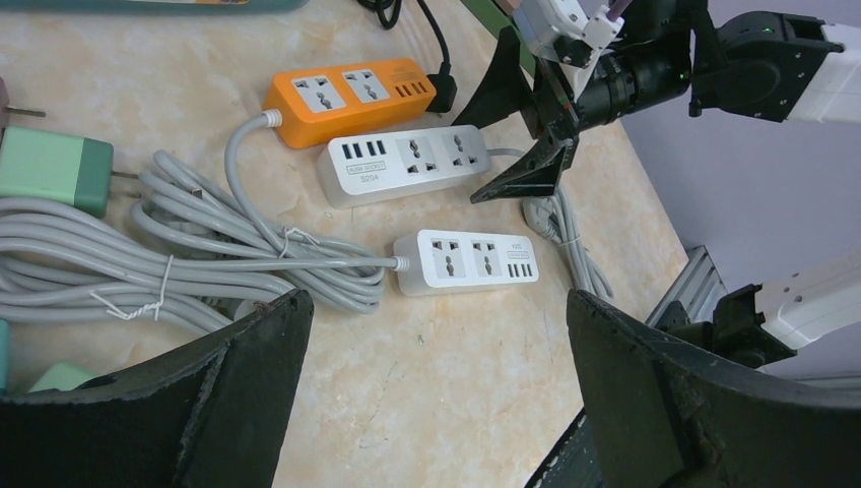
Scanning the camera image from right to left, does the green plug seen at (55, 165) show up earlier than the gripper? -> no
Would the white power strip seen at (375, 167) have to move leftward in the image to sit directly above or below the green plug? -> yes
If a grayscale depth render shows close things white and distant things black, which would be blacker, the green plug or the white power strip? -> the white power strip
